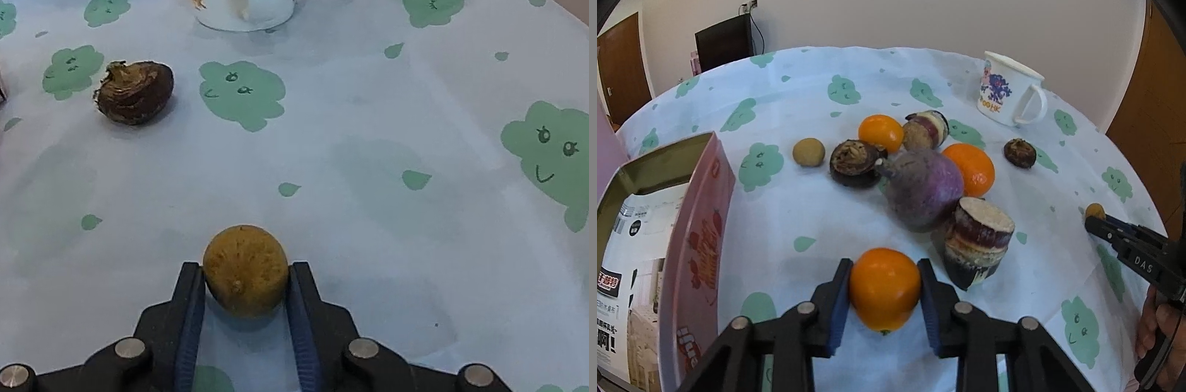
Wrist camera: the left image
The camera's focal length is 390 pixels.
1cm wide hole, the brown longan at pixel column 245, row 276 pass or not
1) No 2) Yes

1

